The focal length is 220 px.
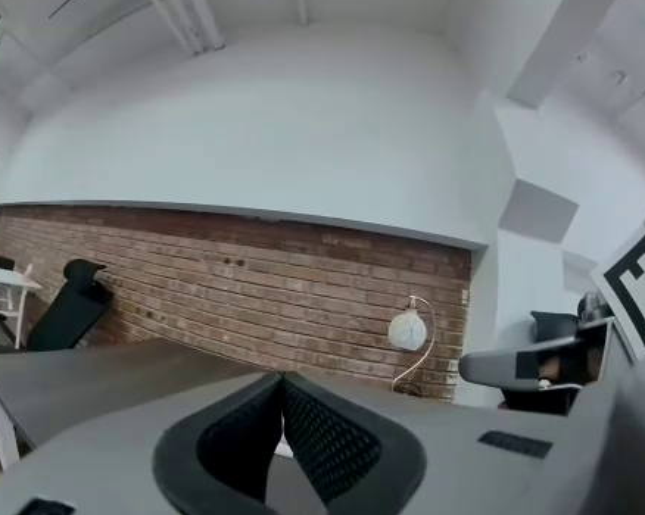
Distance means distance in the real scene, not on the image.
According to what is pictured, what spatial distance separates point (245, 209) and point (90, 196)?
1.157m

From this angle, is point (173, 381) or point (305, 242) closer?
point (173, 381)

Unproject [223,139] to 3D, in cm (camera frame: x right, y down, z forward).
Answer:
(-48.8, -61.8, 99.1)

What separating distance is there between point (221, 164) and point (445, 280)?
117.4cm

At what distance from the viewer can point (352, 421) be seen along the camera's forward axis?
6.5 centimetres

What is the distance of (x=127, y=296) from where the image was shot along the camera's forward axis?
0.947 meters

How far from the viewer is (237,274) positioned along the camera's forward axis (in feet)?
3.205

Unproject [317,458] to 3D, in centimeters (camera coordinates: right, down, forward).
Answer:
(0.1, 8.4, 7.4)

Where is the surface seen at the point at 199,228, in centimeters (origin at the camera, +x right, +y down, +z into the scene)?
(-62.6, -15.4, 102.7)

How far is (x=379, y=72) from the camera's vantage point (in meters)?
1.088

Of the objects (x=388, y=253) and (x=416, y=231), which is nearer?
(x=416, y=231)

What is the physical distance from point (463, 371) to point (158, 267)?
4.213 ft

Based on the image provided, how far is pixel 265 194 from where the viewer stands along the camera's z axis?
2.999 feet

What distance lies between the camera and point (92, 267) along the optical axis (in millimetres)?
807

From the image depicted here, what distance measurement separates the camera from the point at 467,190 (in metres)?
0.924

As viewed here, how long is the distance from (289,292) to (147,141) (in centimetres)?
125.6

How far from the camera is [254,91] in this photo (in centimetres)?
106.5

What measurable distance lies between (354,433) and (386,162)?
3.405 feet

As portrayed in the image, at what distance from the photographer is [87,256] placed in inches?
39.49

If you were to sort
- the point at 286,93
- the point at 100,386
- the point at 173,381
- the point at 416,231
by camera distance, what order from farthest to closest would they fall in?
the point at 286,93 → the point at 416,231 → the point at 173,381 → the point at 100,386

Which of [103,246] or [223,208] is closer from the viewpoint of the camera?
[223,208]

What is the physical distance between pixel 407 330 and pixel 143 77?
2.534 m

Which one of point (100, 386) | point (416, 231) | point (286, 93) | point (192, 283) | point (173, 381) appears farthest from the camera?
point (286, 93)
